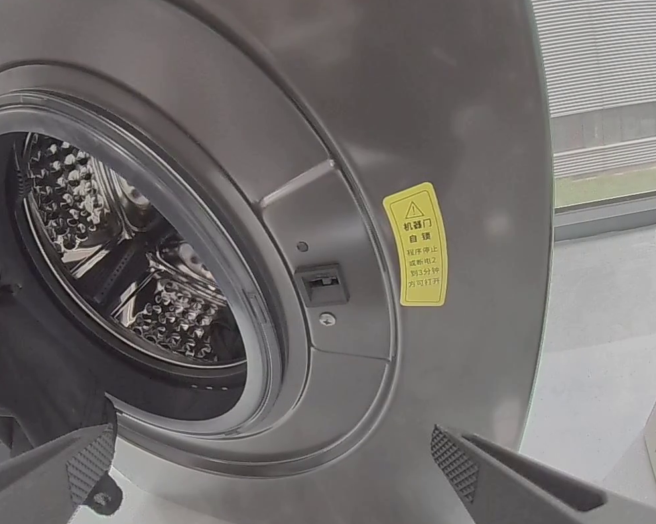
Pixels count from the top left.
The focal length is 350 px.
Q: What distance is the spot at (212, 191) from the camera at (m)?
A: approximately 0.146m
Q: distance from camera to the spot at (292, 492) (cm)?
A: approximately 30.8cm
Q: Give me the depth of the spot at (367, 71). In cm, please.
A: approximately 10.2cm
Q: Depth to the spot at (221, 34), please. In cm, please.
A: approximately 10.2cm
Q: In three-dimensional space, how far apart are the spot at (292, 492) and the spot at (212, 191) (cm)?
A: approximately 31.1cm
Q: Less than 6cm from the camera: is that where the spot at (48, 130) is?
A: no
